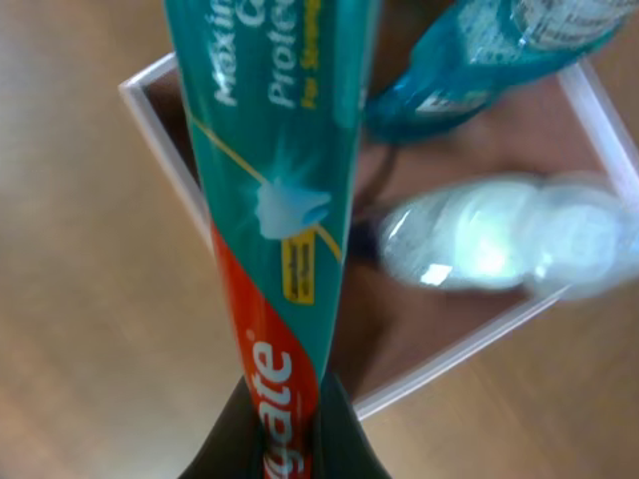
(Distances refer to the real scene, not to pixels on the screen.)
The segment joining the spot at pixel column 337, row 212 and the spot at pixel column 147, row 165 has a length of 25.3 centimeters.
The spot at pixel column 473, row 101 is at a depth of 20.7 centimeters.
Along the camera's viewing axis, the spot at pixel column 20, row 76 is 26.7 centimeters out.
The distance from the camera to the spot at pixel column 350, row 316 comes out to 30.4 centimeters.
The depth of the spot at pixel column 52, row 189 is 27.2 centimeters.
